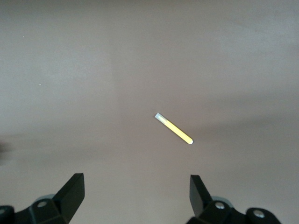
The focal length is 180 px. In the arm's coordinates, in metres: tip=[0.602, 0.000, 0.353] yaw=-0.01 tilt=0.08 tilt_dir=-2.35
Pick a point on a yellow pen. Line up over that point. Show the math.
Yellow pen: pixel (173, 128)
Where the gripper would land: (152, 112)
Gap right in the image: about 0.060 m
Gap up in the image: about -0.045 m
Image right, in the arm's axes = (cos(yaw), sin(yaw)) = (cos(-0.01), sin(-0.01)) = (1.000, -0.010)
Image up, in the arm's axes = (-sin(yaw), cos(yaw)) = (0.010, 1.000)
Move = gap right * image right + gap up * image up = 0.060 * (1.000, -0.010) + (-0.045) * (0.010, 1.000) = (0.060, -0.046) m
Goal = tip + move = (0.602, 0.000) + (0.060, -0.046) = (0.662, -0.046) m
Distance to move = sqrt(0.060^2 + (-0.046)^2) = 0.076 m
Already lined up (within 0.02 m)? 0.076 >= 0.02, so no
